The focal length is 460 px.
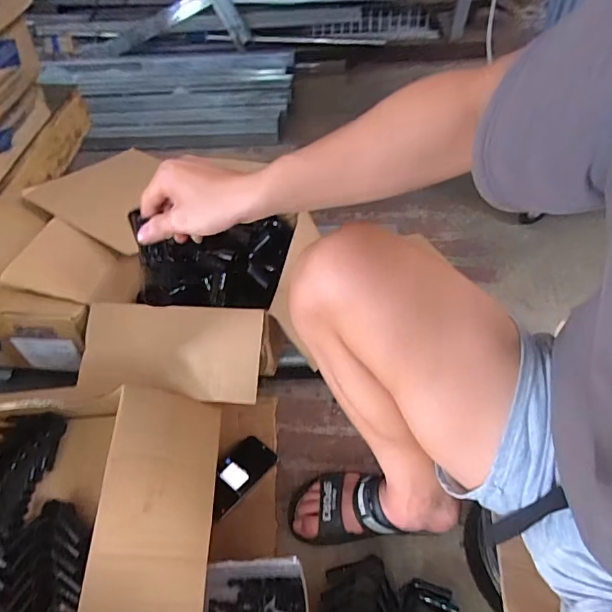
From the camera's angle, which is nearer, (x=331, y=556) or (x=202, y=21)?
(x=331, y=556)

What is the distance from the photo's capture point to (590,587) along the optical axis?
0.407 metres

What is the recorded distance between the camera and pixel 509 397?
455 millimetres

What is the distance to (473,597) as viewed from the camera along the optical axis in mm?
596

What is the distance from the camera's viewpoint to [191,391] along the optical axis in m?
0.623

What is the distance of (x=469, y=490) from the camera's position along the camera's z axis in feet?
1.670

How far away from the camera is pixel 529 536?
458 millimetres

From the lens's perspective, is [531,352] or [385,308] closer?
[385,308]

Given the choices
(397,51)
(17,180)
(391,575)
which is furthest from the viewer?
(397,51)

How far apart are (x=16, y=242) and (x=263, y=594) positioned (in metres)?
0.791

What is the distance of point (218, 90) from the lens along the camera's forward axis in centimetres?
163.4

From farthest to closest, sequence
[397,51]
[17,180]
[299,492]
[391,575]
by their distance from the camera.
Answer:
1. [397,51]
2. [17,180]
3. [299,492]
4. [391,575]

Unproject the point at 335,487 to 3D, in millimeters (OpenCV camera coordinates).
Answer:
(43, 275, 664)

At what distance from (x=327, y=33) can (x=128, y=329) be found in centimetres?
158.2

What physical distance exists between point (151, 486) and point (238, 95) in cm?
139.7

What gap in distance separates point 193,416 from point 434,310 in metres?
0.356

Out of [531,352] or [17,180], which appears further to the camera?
[17,180]

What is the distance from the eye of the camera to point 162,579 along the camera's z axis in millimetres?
490

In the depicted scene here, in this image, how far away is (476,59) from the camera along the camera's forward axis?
73.34 inches

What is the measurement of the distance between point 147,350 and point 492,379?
44.4 centimetres

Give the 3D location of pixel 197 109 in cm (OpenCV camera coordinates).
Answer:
(-35.0, -61.8, 154.9)

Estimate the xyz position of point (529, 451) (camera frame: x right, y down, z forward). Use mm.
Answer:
(223, 148, 454)

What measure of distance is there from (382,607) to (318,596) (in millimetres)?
88
